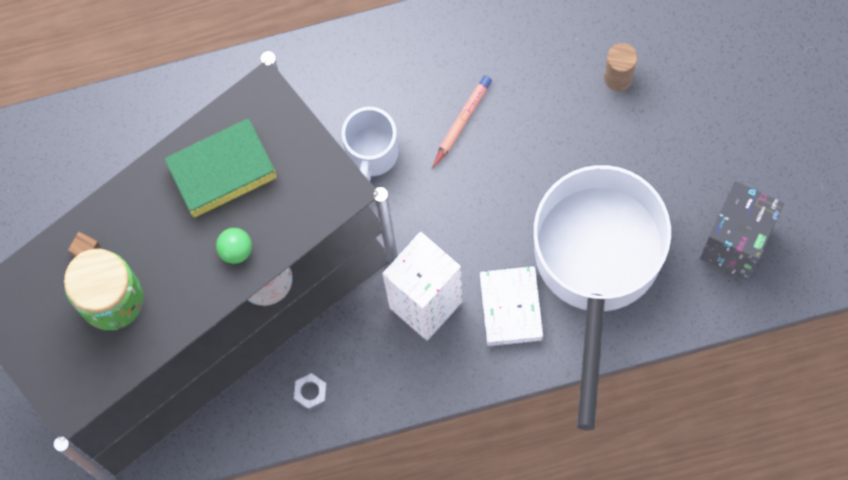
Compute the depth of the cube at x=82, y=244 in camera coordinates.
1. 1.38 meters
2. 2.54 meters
2
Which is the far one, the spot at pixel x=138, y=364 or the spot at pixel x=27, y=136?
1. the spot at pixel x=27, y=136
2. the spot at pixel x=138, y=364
1
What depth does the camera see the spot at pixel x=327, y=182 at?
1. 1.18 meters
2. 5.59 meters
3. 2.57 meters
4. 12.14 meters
3
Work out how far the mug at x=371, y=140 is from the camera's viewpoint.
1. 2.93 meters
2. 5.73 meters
1
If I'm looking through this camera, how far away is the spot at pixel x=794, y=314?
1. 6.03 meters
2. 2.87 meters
2
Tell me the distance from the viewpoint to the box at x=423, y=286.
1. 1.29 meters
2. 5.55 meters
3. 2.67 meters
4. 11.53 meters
3
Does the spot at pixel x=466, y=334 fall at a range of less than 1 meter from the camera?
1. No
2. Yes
1
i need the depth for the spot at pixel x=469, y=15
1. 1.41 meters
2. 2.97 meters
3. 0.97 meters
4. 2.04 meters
2
